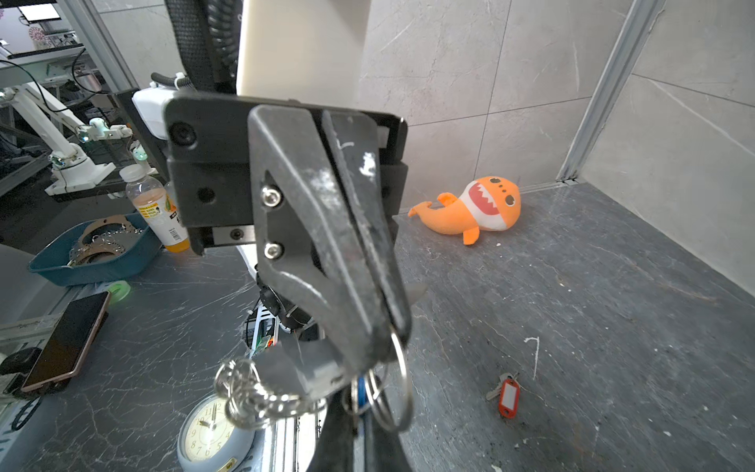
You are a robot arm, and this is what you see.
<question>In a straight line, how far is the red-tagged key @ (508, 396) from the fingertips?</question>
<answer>374 mm</answer>
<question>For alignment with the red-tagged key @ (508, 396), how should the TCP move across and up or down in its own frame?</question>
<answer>right by 208 mm / down by 261 mm</answer>
